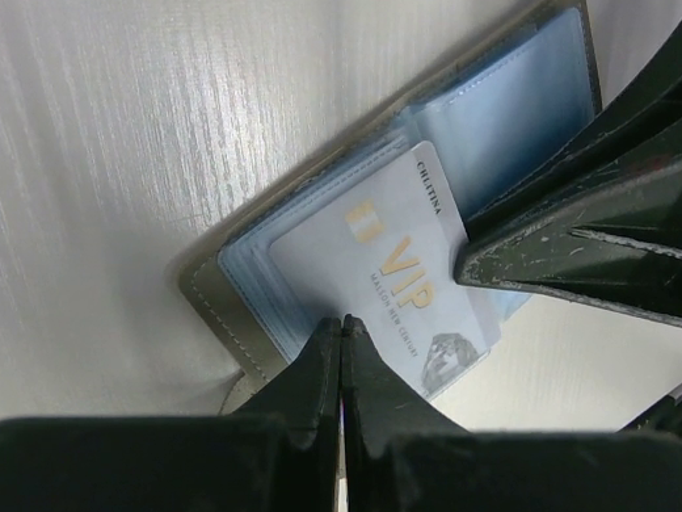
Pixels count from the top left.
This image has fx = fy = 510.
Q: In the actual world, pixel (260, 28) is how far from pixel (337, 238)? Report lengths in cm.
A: 5.6 cm
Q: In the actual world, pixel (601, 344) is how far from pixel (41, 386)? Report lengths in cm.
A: 26.9 cm
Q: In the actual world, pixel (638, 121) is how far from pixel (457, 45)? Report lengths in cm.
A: 5.8 cm
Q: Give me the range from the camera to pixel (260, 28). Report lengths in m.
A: 0.120 m
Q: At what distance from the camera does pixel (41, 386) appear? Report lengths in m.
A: 0.117 m
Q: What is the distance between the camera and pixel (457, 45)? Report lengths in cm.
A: 15.5 cm
